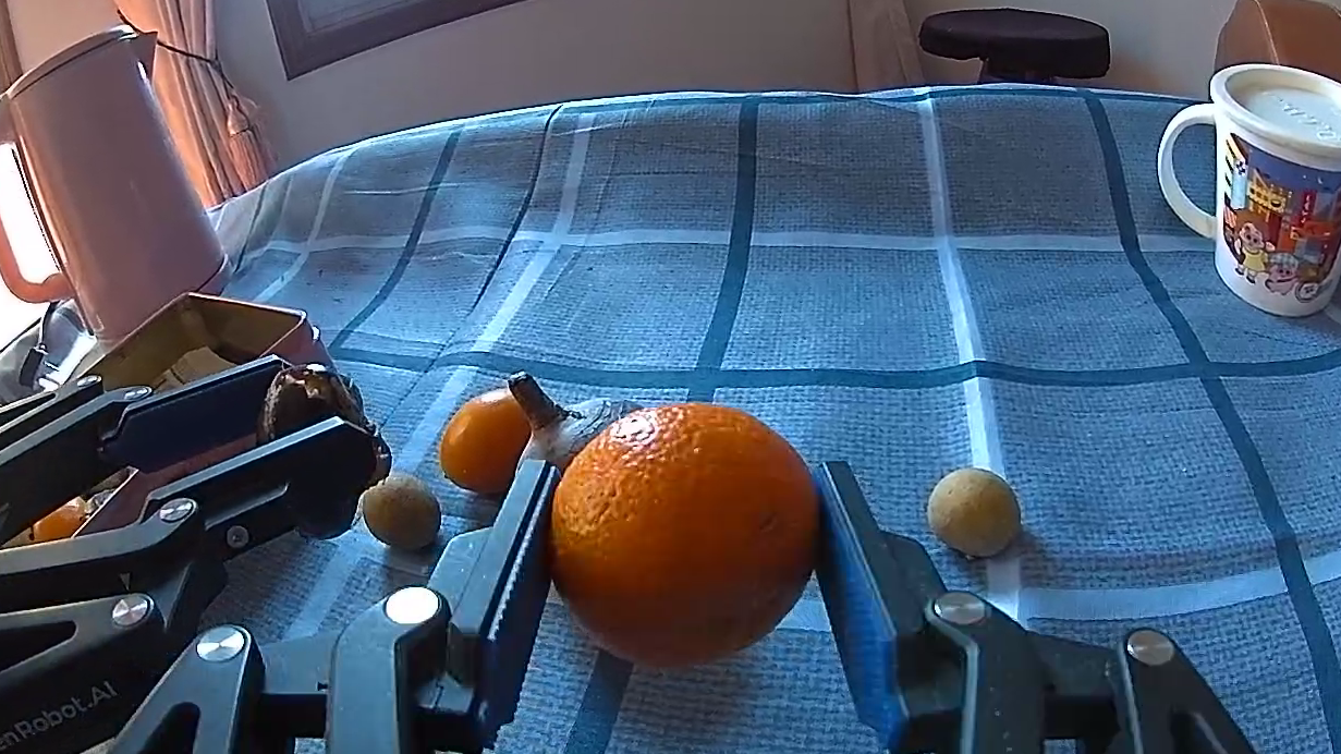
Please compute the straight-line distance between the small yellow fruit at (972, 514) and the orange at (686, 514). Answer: Estimated: 0.11m.
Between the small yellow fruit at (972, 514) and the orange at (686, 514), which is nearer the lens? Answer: The orange is closer.
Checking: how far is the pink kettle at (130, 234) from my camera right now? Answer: Looks like 0.36m.
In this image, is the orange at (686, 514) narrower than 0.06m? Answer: yes
